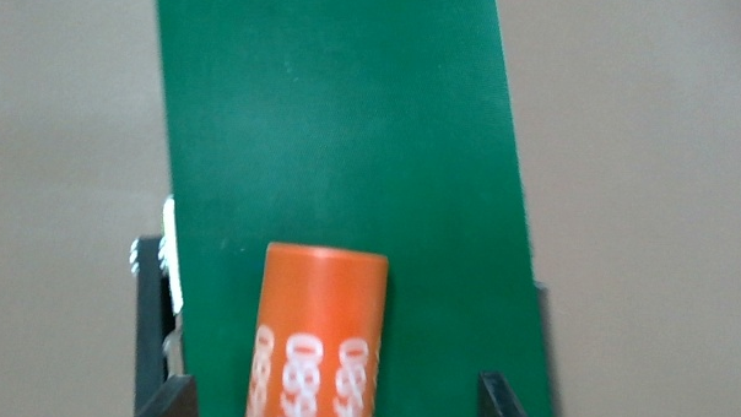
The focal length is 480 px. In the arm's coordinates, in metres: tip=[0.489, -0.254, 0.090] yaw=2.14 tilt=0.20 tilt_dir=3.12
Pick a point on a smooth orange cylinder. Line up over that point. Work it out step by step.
Smooth orange cylinder: at (313, 377)
Spot straight below the gripper: (340, 381)
Error right in the image ~ -0.011 m
Error up in the image ~ 0.002 m
Image right, in the arm's axes = (cos(yaw), sin(yaw)) = (cos(2.14), sin(2.14)) = (-0.539, 0.842)
Image up, in the arm's axes = (-sin(yaw), cos(yaw)) = (-0.842, -0.539)
Move = error right * image right + error up * image up = -0.011 * (-0.539, 0.842) + 0.002 * (-0.842, -0.539) = (0.004, -0.010) m
New position = tip + move = (0.489, -0.254) + (0.004, -0.010) = (0.493, -0.264) m
Length of the move = sqrt(0.004**2 + (-0.010)**2) = 0.011 m
Lined up already (within 0.02 m)? 0.011 < 0.02, so yes
